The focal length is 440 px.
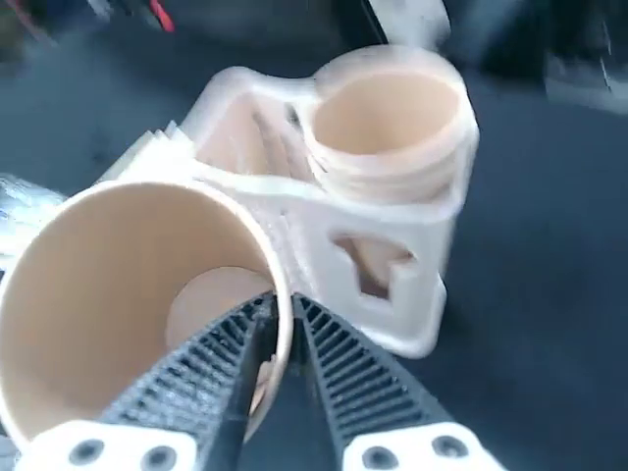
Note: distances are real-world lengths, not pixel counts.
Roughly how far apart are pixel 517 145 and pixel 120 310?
0.409 meters

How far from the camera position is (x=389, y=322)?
0.333 meters

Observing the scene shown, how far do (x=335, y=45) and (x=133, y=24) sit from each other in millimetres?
360

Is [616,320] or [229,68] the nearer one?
[616,320]

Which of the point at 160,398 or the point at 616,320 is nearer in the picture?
the point at 160,398

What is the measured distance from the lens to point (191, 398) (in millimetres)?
90

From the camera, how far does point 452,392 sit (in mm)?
315

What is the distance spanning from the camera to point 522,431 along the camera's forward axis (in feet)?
0.956

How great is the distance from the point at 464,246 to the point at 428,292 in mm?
114

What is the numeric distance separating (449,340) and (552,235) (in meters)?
0.136

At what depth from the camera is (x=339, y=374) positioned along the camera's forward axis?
0.098 meters

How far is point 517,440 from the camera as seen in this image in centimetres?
28.8

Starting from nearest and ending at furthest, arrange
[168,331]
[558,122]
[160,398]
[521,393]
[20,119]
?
1. [160,398]
2. [168,331]
3. [521,393]
4. [558,122]
5. [20,119]

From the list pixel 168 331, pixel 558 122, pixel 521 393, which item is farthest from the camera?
pixel 558 122

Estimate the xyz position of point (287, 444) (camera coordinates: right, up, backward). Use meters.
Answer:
(-0.014, -0.147, -0.307)

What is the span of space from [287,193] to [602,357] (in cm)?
25.3

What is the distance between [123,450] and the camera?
0.240 ft

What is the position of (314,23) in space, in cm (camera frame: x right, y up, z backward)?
(0.7, 26.6, -57.3)

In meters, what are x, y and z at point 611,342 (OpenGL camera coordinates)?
(0.217, -0.080, -0.319)

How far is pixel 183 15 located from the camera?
0.635 m

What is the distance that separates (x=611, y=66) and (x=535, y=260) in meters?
1.212

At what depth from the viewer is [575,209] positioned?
39.3 centimetres

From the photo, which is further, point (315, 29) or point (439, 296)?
point (315, 29)
